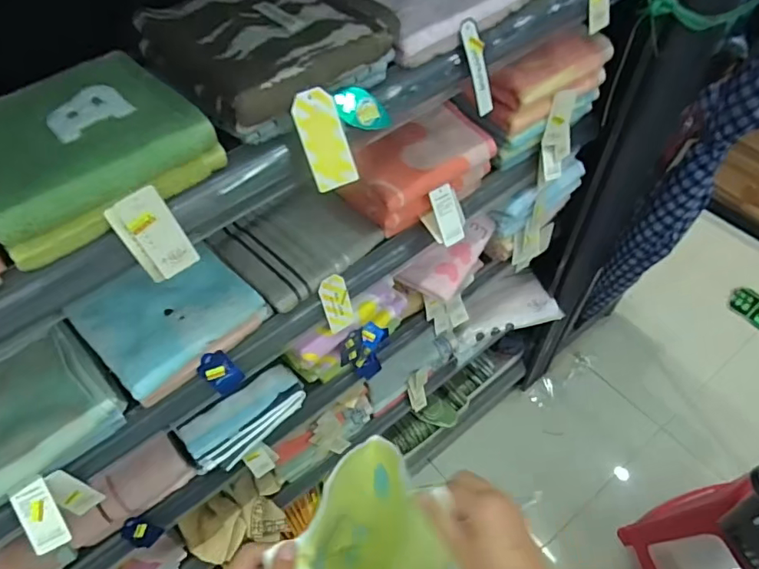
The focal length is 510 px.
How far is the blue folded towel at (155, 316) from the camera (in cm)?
62.6
